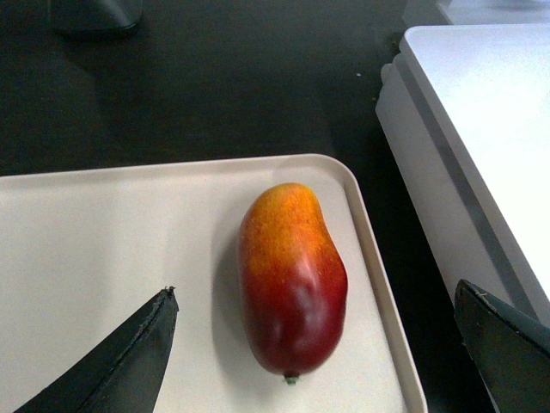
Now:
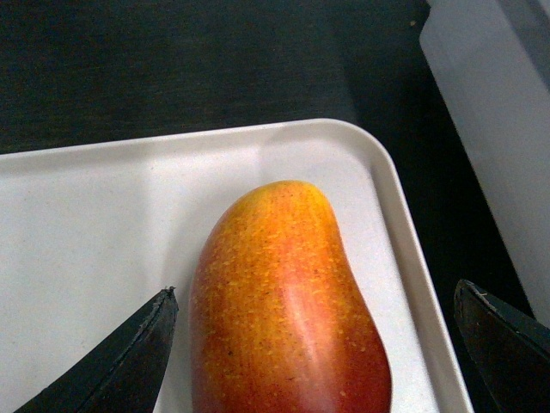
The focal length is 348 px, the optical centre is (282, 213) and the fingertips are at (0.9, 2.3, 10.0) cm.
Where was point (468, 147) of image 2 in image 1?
[401, 172]
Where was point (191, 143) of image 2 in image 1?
[230, 165]
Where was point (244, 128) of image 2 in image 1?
[264, 158]
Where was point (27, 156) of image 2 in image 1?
[125, 169]
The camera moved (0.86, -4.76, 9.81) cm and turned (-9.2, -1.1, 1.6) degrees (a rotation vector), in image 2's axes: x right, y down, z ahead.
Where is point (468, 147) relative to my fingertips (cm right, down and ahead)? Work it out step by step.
Match in image 1: (401, 172)
Lens distortion: small
Corrected for the turn = (401, 172) rotated by (9.2, 1.1, -1.6) degrees = (411, 110)
Shift in x = 411 − 468 = -57 px
Pixels from centre = 411 − 282 = 129 px
Depth = (focal length × move right − pixels from centre × move ahead) ÷ shift = (348 × 0.86 − 129 × 9.81) ÷ (-57) = (299.28 − 1265.49) ÷ (-57) = -966.21 ÷ (-57) = 17.0 cm
Right of the camera = (x − centre x) × depth ÷ focal length = (468 − 282) × 17.0 ÷ 348 = 9.1 cm
Down from the camera = (y − centre y) × depth ÷ focal length = (147 − 213) × 17.0 ÷ 348 = -3.2 cm
From the fingertips = (right, down, depth) − fingertips = (9.1, -3.2, 17.0) − (0.9, 2.3, 10.0) = (8.2, -5.5, 7.0) cm
Between the fingers? no
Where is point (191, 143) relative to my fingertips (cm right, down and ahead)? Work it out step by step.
Match in image 1: (230, 165)
Lens distortion: small
Corrected for the turn = (230, 165) rotated by (9.2, 1.1, -1.6) degrees = (233, 108)
Shift in x = 233 − 191 = 42 px
Pixels from centre = 233 − 282 = -49 px
Depth = (focal length × move right − pixels from centre × move ahead) ÷ shift = (348 × 0.86 − (-49) × 9.81) ÷ 42 = (299.28 − (-480.69)) ÷ 42 = 779.97 ÷ 42 = 18.6 cm
Right of the camera = (x − centre x) × depth ÷ focal length = (191 − 282) × 18.6 ÷ 348 = -4.9 cm
Down from the camera = (y − centre y) × depth ÷ focal length = (143 − 213) × 18.6 ÷ 348 = -3.7 cm
From the fingertips = (right, down, depth) − fingertips = (-4.9, -3.7, 18.6) − (0.9, 2.3, 10.0) = (-5.8, -6.0, 8.6) cm
Between the fingers? no
